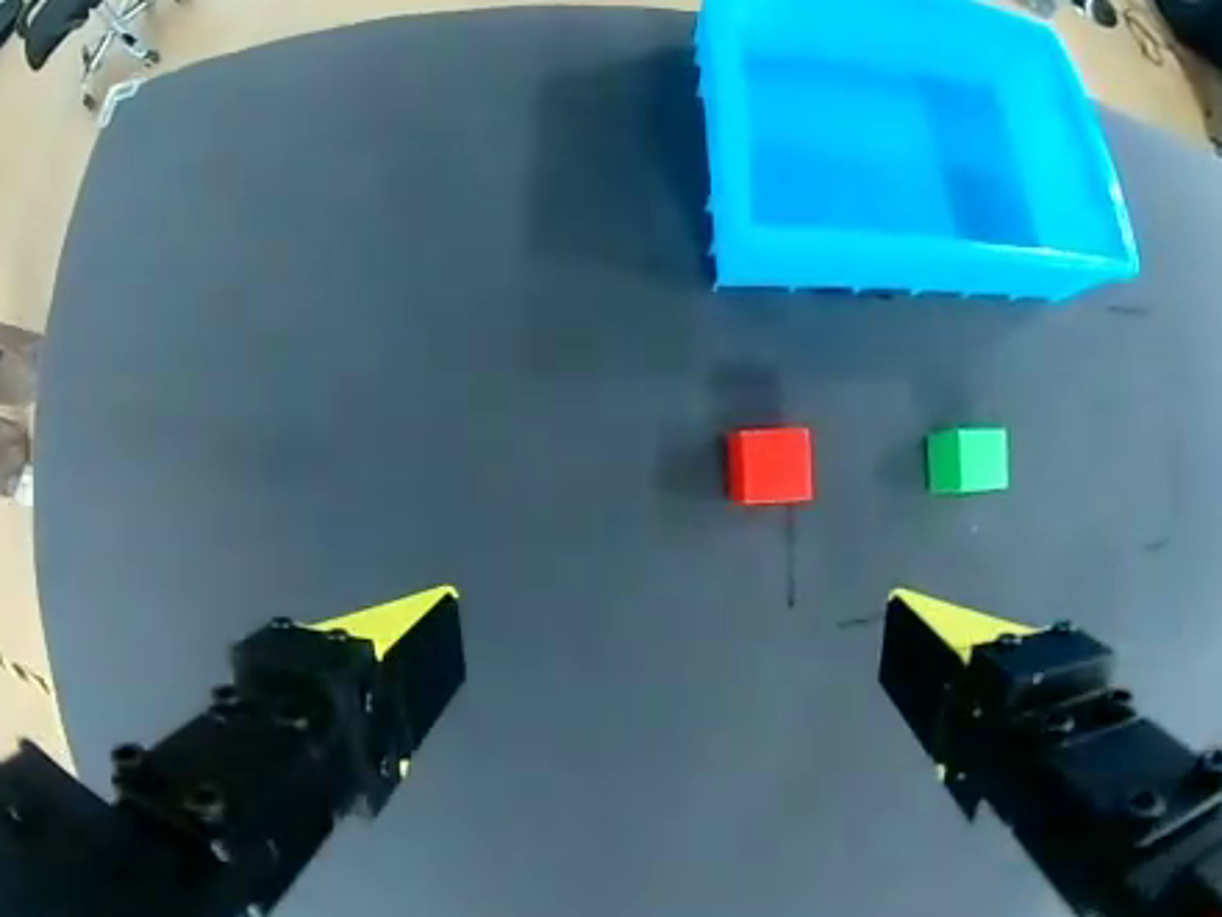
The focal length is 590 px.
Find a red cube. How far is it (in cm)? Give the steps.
Location: (767, 459)
Edge pixels: (770, 426), (770, 504)
Apparent span = 504 - 426 = 78 px
Physical span ≈ 3.2 cm
Distance = focal length * physical span / apparent span = 590 * 3.2 / 78 = 24.2 cm
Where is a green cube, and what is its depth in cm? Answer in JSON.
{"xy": [967, 459], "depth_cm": 24.3}
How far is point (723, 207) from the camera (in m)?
0.211
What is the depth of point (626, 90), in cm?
29.1
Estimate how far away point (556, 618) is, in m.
0.241
